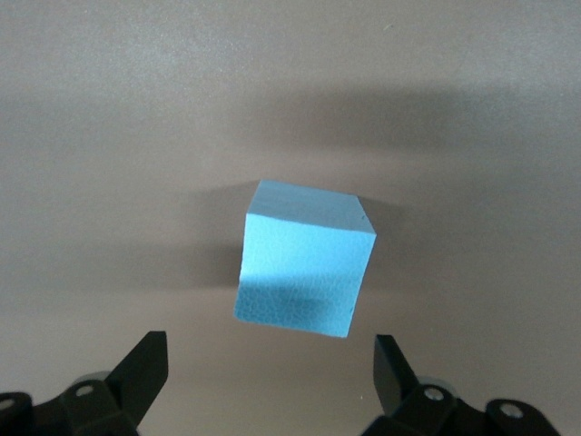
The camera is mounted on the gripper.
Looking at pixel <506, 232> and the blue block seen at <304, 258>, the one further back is pixel <506, 232>.
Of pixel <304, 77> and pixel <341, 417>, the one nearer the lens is pixel <304, 77>.
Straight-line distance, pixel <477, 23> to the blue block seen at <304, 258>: 15.7 cm.
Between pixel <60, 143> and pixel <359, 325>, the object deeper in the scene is pixel <359, 325>.
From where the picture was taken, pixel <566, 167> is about 21.1 cm away.
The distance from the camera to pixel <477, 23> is 18.6 cm.
